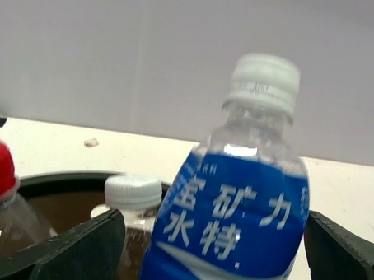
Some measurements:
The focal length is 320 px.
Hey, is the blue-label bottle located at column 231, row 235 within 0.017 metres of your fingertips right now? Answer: no
